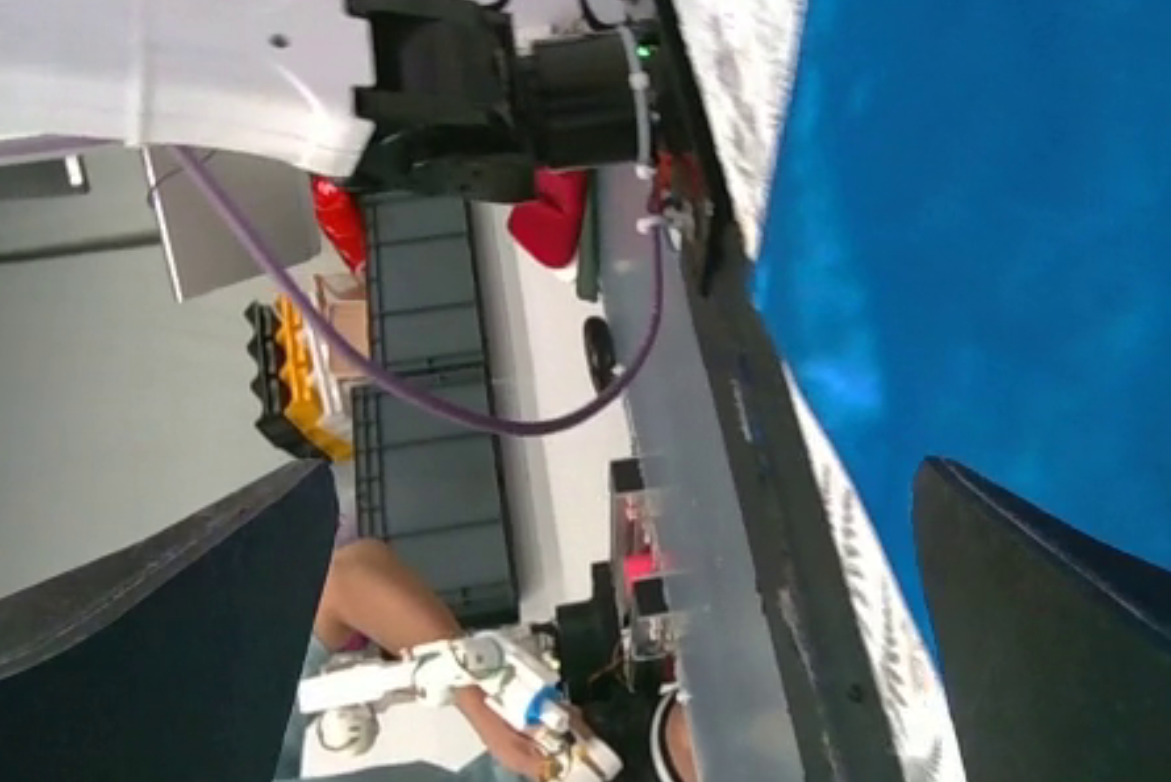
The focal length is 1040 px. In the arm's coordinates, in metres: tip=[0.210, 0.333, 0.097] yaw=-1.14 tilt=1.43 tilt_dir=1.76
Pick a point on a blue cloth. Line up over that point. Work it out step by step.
Blue cloth: at (1117, 243)
Going straight down, the gripper lands at: (1096, 428)
Error right in the image ≈ -0.007 m, ignoring height (the point only appears right of the landing spot because of the viewpoint)
Error up in the image ≈ 0.028 m
Image right, in the arm's axes = (cos(yaw), sin(yaw)) = (cos(-1.14), sin(-1.14)) = (0.418, -0.909)
Image up, in the arm's axes = (-sin(yaw), cos(yaw)) = (0.909, 0.418)
Move = error right × image right + error up × image up = -0.007 × (0.418, -0.909) + 0.028 × (0.909, 0.418) = (0.023, 0.018) m
Target = tip + move = (0.210, 0.333) + (0.023, 0.018) = (0.233, 0.351) m
Length of the move = √(0.023² + 0.018²) = 0.029 m
Already lined up (within 0.02 m)? 0.029 ≥ 0.02, so no
